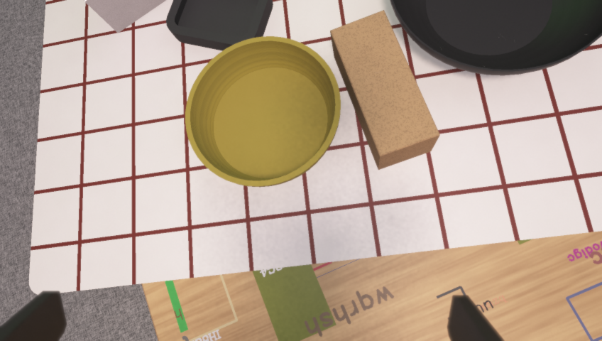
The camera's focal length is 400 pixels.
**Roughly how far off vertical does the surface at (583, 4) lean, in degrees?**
Approximately 47 degrees

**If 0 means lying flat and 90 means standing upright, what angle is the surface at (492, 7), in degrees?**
Approximately 0 degrees

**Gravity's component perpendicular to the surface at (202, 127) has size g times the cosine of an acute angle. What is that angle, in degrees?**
Approximately 72 degrees

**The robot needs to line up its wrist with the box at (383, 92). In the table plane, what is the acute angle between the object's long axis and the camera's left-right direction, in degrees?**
Approximately 72 degrees

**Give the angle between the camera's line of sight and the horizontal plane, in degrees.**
Approximately 74 degrees

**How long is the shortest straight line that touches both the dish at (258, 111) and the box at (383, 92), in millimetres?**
Approximately 9 millimeters

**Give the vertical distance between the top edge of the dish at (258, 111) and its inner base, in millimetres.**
Approximately 31 millimeters

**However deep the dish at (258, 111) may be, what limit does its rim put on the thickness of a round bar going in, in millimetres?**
Approximately 124 millimeters

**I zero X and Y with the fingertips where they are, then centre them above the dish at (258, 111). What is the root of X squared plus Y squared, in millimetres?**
Approximately 150 millimeters

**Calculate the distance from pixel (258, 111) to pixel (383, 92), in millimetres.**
Approximately 119 millimeters

